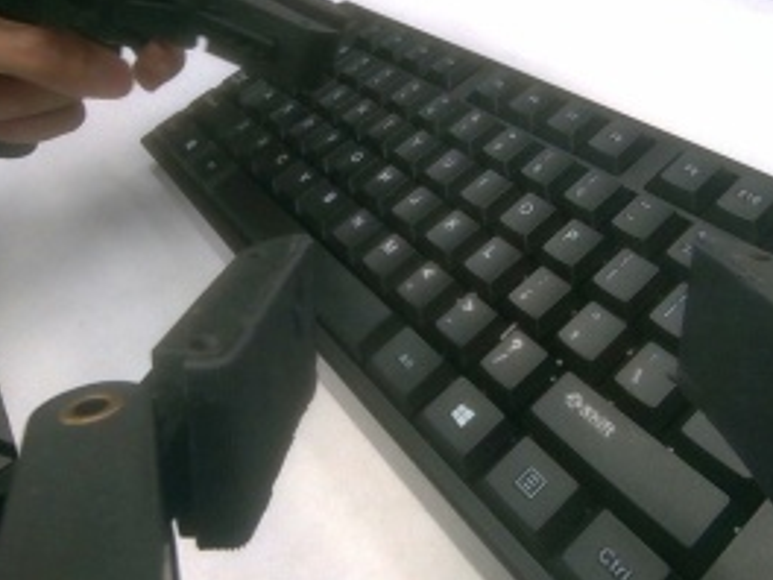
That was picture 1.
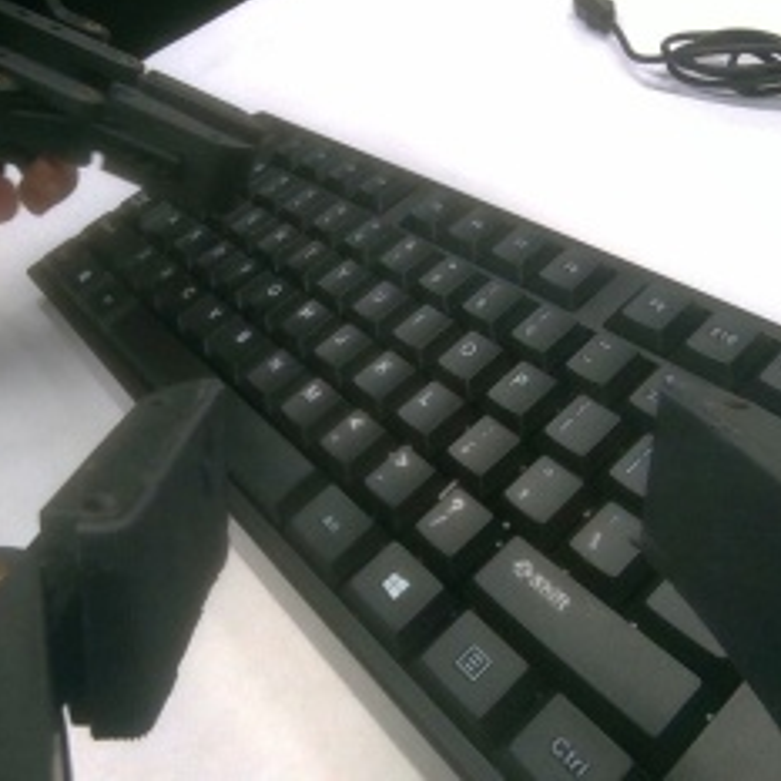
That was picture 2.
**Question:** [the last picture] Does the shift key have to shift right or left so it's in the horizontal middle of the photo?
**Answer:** left

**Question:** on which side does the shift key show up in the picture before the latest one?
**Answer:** right

